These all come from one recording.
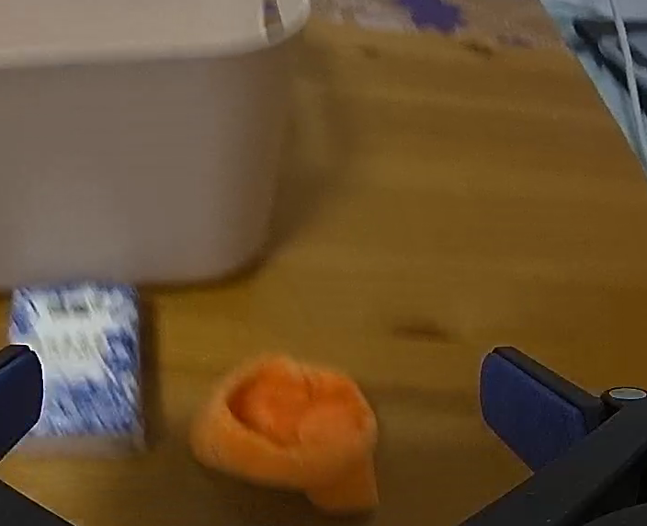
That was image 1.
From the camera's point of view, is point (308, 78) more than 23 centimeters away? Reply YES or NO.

YES.

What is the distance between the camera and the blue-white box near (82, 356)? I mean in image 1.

22.8 centimeters.

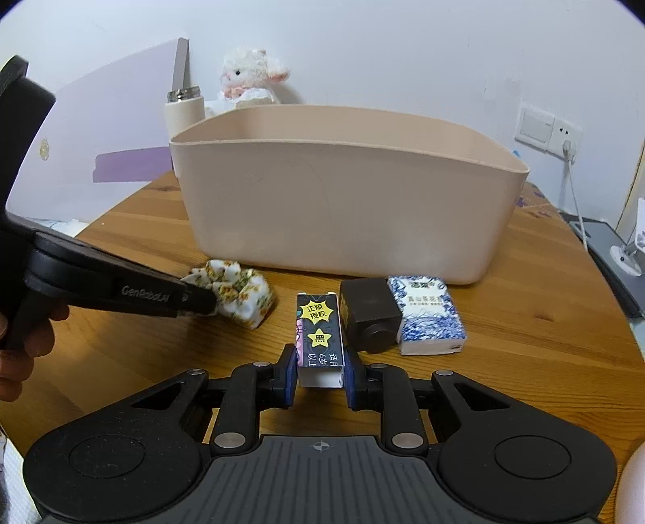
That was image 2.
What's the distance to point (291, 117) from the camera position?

34.0 centimeters.

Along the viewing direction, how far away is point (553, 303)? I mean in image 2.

24.1 centimeters.

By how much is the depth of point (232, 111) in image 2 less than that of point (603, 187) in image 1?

6.5 centimeters.

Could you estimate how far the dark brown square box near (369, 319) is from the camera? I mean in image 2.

18.2 centimeters.

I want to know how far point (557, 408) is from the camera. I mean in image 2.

15.6 centimeters.

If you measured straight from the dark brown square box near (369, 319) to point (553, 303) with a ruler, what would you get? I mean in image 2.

21.6 centimeters.

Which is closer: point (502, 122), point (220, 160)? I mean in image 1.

Point (220, 160).

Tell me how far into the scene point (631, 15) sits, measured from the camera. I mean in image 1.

68.2 centimeters.

